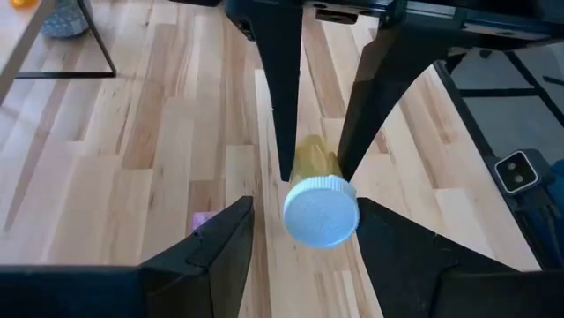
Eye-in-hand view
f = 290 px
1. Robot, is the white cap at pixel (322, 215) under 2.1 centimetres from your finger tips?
Yes.
